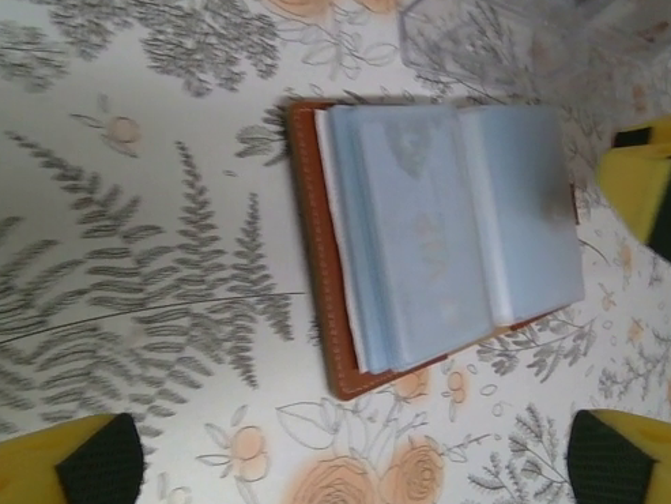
Q: Quick one: the holder seen at <443, 241> or point <521, 416>, which is farther out from the camera? Reply in plain English.
A: I'd go with point <521, 416>.
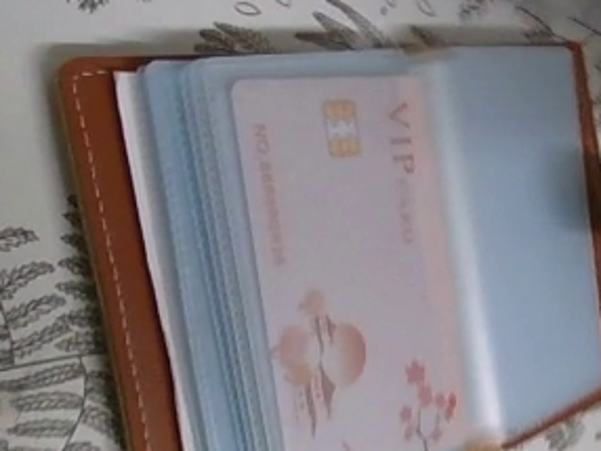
Q: Quick one: point <137, 374> or point <541, 294>, which is farther out from the camera? Reply in plain English.
A: I'd go with point <541, 294>.
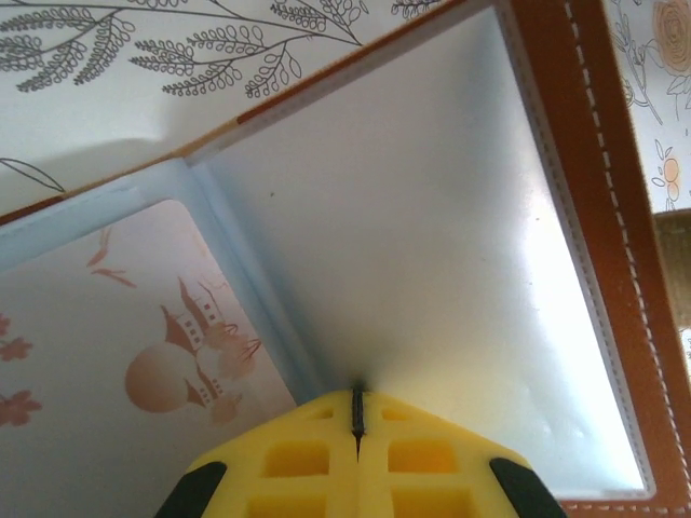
Q: Quick one: point <648, 37> or the open card holder seen at <561, 162>, which is farther out from the camera? Reply in plain English.
A: I'd go with point <648, 37>.
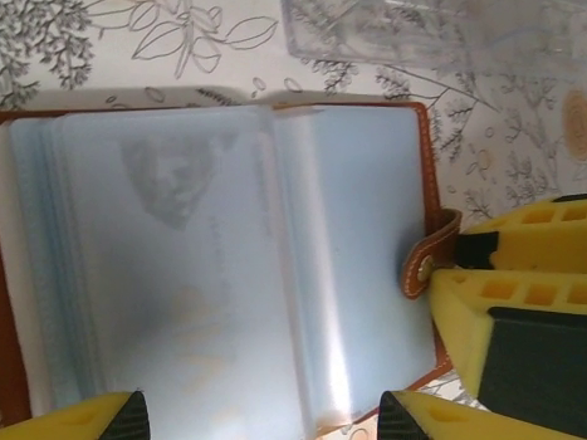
Q: Quick one: the credit cards seen at <189, 259> or point <288, 98>, which is farther out from the camera? Reply in plain English.
A: I'd go with point <288, 98>.
